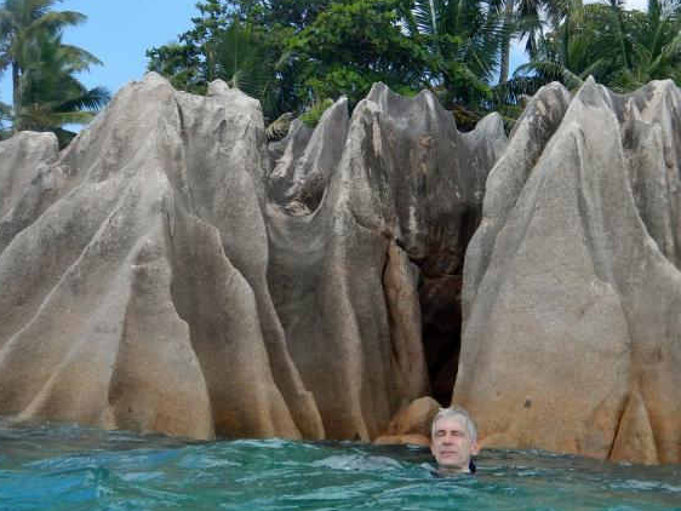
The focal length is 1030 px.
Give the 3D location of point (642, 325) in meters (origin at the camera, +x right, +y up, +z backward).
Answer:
(3.17, -0.73, -10.61)

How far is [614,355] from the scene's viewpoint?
406 inches

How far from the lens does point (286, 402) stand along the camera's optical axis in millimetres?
11535

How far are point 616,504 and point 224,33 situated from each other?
22.4m

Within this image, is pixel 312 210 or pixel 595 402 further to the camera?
pixel 312 210

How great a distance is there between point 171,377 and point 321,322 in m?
3.12

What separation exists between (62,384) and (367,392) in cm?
402

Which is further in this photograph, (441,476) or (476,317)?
(476,317)

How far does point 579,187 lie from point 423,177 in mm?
3436

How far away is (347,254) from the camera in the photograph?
13.3 metres

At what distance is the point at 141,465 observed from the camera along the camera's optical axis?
761 cm

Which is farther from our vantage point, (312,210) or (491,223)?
(312,210)

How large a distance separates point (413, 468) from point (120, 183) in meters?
5.44

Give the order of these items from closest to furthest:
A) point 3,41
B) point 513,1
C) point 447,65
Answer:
1. point 447,65
2. point 513,1
3. point 3,41

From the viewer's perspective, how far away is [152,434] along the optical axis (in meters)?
9.65

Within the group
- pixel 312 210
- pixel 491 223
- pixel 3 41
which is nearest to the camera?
pixel 491 223

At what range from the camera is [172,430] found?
32.4 ft

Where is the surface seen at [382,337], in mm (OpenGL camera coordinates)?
(534, -1039, -13056)

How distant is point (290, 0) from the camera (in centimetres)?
2886

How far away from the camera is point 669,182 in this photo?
12.6m

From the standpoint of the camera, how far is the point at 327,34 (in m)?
23.8

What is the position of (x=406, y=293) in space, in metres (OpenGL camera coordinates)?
(0.87, -0.50, -13.52)

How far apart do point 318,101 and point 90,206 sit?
1172 cm
